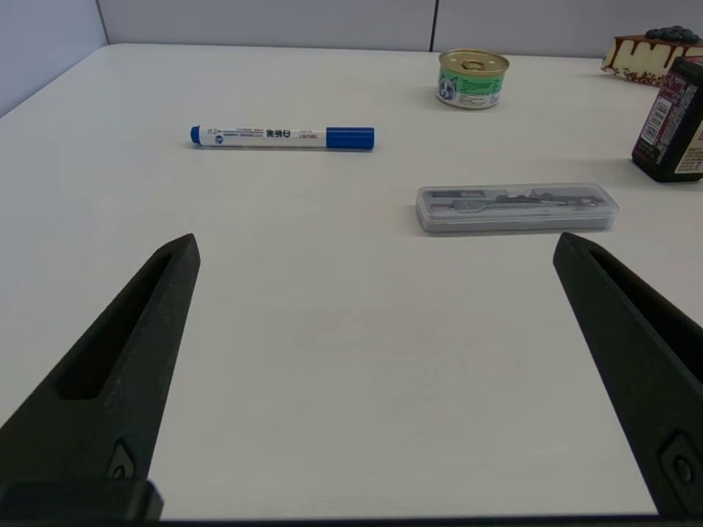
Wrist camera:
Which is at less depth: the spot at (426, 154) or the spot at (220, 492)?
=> The spot at (220, 492).
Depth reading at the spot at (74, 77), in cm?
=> 48.6 cm.
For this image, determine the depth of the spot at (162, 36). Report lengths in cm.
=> 57.7 cm.
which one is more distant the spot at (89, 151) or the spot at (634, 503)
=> The spot at (89, 151).
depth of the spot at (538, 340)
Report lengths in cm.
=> 23.0 cm.
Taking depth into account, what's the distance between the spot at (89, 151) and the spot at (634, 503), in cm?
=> 40.3 cm.
